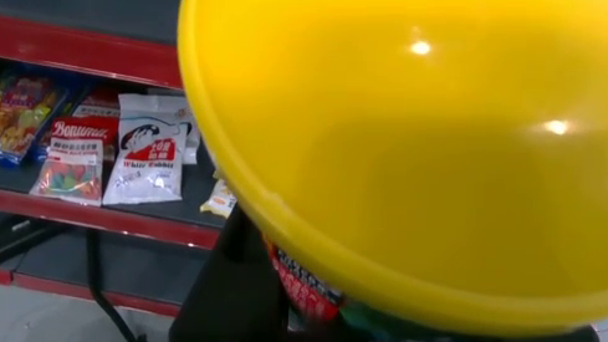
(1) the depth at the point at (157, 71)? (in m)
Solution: About 0.394 m
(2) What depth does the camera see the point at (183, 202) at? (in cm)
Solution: About 75.6 cm
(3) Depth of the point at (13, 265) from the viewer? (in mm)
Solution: About 1112 mm
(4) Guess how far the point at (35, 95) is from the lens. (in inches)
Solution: About 32.9 in
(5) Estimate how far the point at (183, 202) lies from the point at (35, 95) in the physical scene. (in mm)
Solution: About 385 mm
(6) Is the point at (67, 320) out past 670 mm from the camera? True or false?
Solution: True
